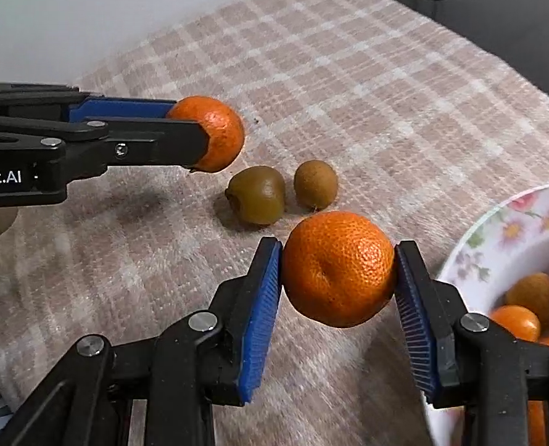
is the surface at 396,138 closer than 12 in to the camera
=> yep
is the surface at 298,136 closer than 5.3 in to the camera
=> nope
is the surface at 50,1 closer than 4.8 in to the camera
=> nope
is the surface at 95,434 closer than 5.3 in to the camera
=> yep
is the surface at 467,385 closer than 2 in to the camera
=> nope
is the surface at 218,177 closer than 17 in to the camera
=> yep
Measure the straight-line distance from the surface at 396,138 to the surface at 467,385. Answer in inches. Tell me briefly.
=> The distance is about 7.6 in.
